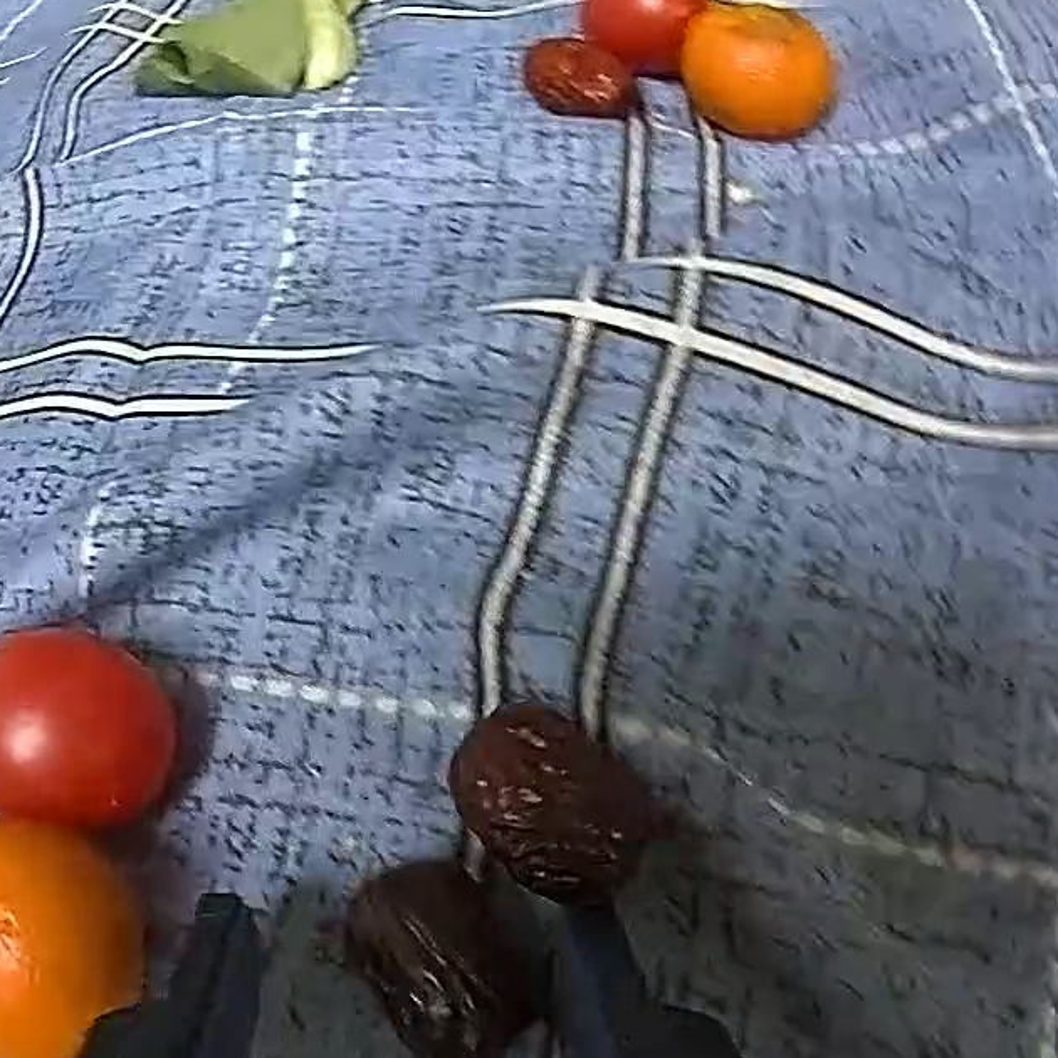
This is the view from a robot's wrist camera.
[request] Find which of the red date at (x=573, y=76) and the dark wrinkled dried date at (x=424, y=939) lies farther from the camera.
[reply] red date
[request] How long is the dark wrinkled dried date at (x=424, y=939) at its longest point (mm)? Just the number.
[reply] 26
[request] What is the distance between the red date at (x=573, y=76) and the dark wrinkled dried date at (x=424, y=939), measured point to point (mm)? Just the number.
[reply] 180
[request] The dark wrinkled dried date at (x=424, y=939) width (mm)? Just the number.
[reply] 16
